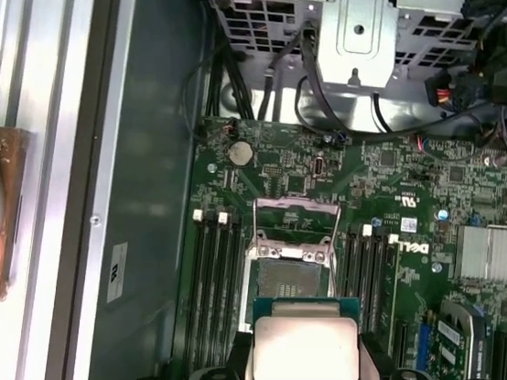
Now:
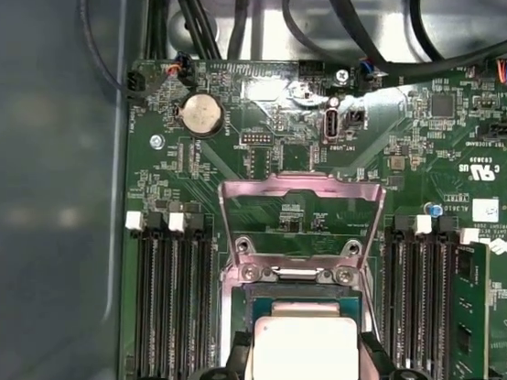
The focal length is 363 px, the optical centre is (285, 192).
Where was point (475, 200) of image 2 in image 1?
[403, 218]
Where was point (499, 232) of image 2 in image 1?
[416, 238]
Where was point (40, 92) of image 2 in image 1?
[165, 145]
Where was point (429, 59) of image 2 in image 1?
[383, 129]
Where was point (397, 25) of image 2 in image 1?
[366, 103]
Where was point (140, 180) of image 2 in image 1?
[199, 190]
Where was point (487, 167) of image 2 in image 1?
[411, 198]
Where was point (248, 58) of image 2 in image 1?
[271, 118]
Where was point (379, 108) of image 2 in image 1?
[349, 158]
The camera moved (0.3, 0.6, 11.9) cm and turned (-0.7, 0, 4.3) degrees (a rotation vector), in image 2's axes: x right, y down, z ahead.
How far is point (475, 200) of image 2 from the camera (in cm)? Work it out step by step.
Same point in image 1: (403, 218)
Lens distortion: small
Corrected for the turn = (403, 218) rotated by (0.7, 0, -4.3) degrees = (404, 205)
Shift in x = 404 - 475 = -71 px
Pixels from centre = 404 - 285 = 119 px
Depth = (focal length * move right - pixels from centre * move ahead) / shift = (363 * 0.3 - 119 * 11.9) / (-71) = (108.9 - 1416.1) / (-71) = -1307.2 / (-71) = 18.4 cm
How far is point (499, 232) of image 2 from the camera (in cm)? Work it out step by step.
Same point in image 1: (416, 238)
Lens distortion: small
Corrected for the turn = (416, 238) rotated by (0.7, 0, -4.3) degrees = (419, 224)
Shift in x = 419 - 499 = -80 px
Pixels from centre = 419 - 285 = 134 px
Depth = (focal length * move right - pixels from centre * move ahead) / shift = (363 * 0.3 - 134 * 11.9) / (-80) = (108.9 - 1594.6) / (-80) = -1485.7 / (-80) = 18.6 cm
